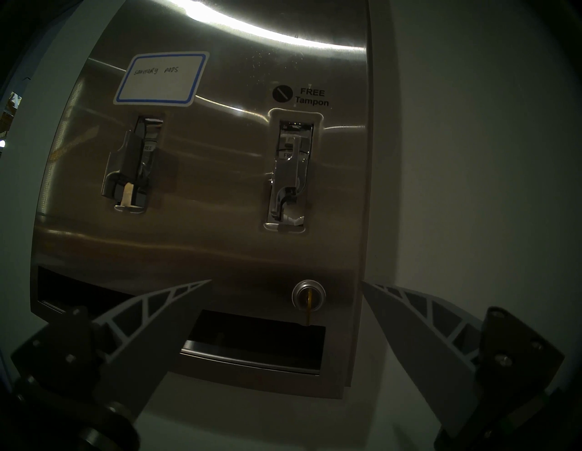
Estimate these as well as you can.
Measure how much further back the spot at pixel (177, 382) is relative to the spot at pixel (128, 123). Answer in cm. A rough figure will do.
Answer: 3 cm
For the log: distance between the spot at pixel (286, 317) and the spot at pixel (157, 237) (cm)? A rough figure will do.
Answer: 11 cm
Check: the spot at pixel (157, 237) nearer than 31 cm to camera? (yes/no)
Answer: yes
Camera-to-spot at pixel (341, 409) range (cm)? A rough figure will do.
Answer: 19 cm
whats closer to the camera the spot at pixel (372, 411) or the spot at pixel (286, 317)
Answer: the spot at pixel (286, 317)
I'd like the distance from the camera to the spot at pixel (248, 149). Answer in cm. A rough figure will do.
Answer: 16 cm
